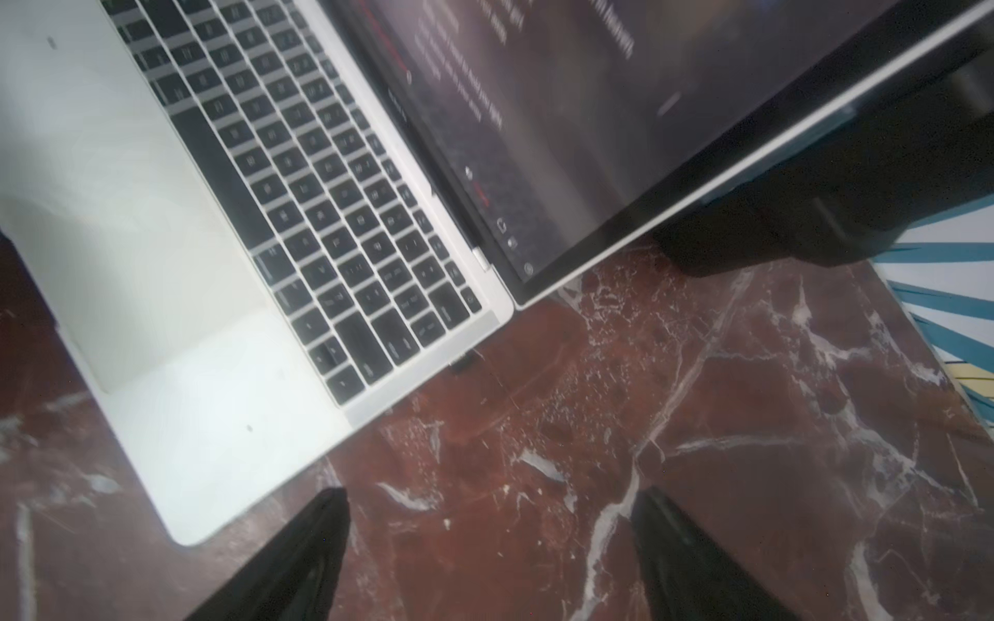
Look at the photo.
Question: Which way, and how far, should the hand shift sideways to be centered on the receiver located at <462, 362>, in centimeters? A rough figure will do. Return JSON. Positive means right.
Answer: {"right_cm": -2}

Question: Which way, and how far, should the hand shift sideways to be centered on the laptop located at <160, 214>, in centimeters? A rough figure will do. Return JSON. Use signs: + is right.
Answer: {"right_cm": -19}

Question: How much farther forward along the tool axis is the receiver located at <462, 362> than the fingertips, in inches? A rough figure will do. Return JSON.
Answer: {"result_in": 5}

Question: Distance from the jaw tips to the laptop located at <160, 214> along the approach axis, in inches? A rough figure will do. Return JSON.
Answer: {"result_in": 5}

